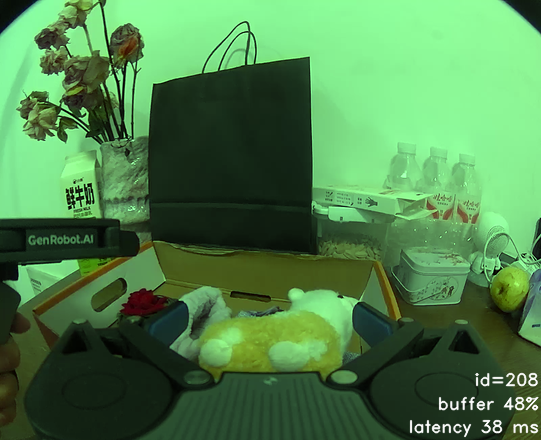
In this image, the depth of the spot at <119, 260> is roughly 29.4 cm.
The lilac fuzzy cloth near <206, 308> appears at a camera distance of 23.6 cm.
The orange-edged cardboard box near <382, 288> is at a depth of 23.6 cm.
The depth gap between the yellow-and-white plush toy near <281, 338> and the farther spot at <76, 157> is 20.7 cm.
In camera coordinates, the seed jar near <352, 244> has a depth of 34.6 cm.
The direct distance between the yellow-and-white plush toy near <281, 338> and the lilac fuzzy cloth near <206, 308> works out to 11.7 cm.
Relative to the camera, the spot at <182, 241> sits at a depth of 37.7 cm.
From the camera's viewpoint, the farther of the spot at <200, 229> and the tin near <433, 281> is the spot at <200, 229>.
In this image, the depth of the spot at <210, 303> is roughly 24.5 cm.
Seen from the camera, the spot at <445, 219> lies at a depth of 34.4 cm.
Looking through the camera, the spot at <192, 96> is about 30.7 cm away.
